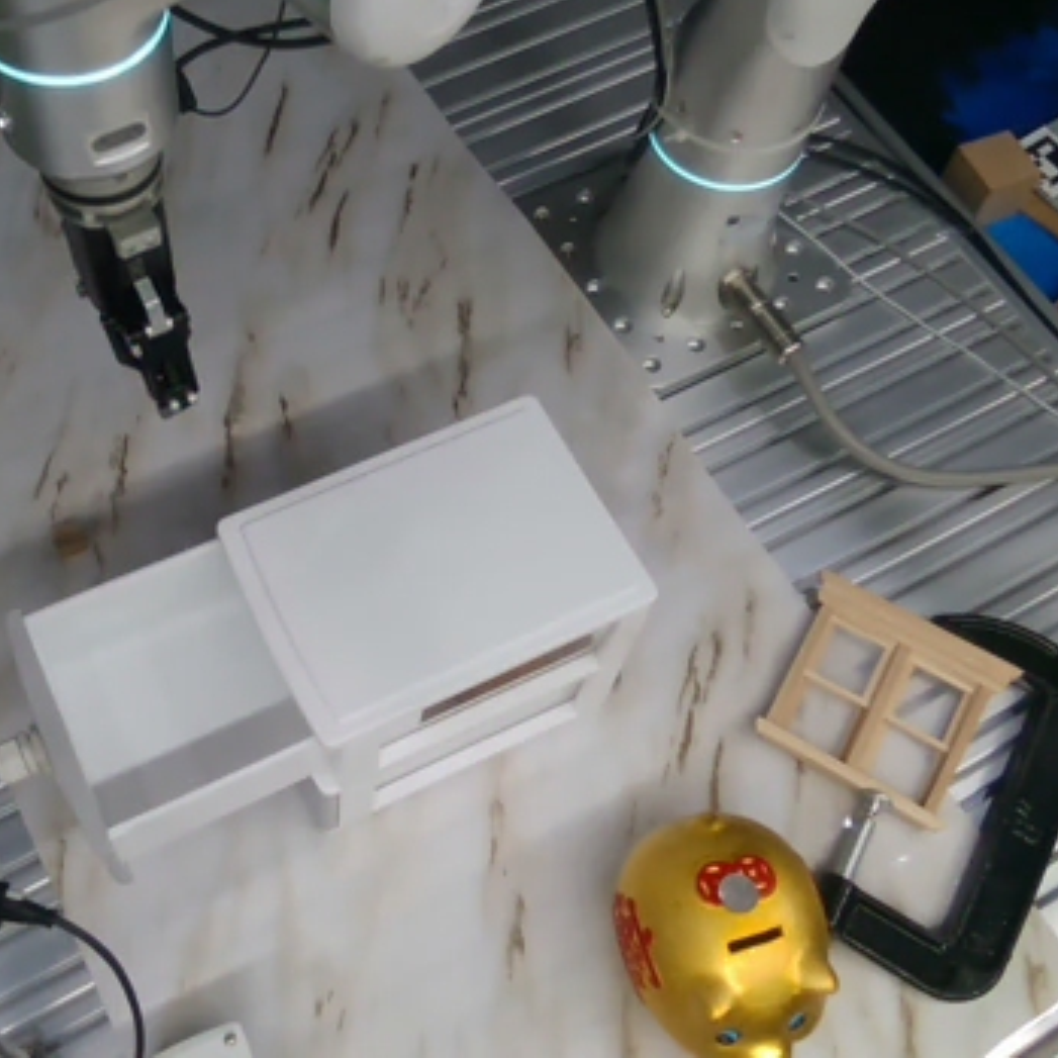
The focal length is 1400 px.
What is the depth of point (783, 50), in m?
0.95
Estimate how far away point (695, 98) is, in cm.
102.2
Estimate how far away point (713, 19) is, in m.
0.97
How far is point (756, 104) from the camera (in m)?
1.00
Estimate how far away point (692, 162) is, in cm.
106.8
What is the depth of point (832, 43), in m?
0.96
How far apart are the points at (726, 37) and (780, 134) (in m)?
0.10
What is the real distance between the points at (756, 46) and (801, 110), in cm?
8.2
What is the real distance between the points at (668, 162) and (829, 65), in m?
0.14
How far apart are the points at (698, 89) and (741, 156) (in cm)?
6.5
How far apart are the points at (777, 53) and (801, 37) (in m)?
0.02
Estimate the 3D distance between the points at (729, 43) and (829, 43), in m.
0.07
